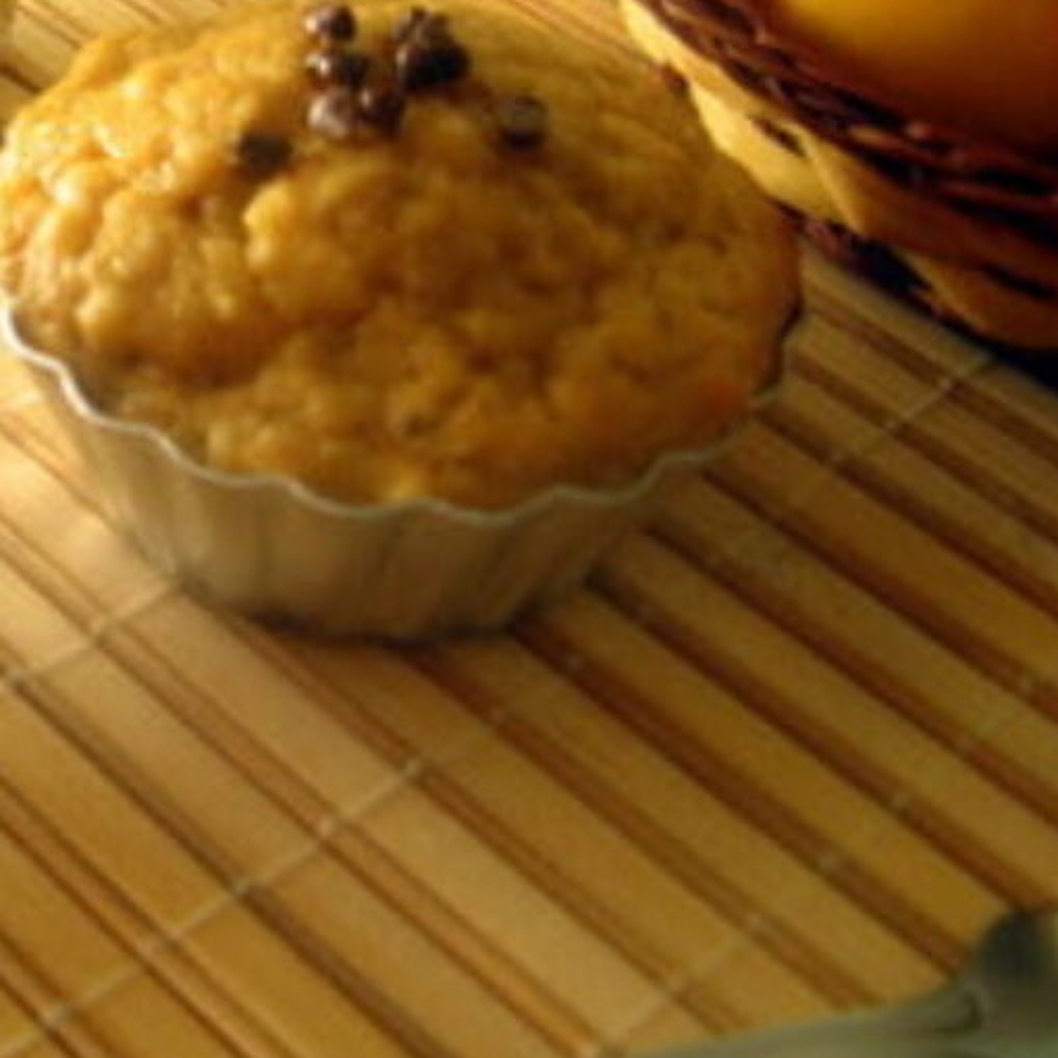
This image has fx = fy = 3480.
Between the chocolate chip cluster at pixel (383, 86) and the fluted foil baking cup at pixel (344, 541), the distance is 4.4 cm.
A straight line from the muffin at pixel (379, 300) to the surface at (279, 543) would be 2.3 cm long.
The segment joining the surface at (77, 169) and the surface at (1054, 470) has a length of 10.6 cm.
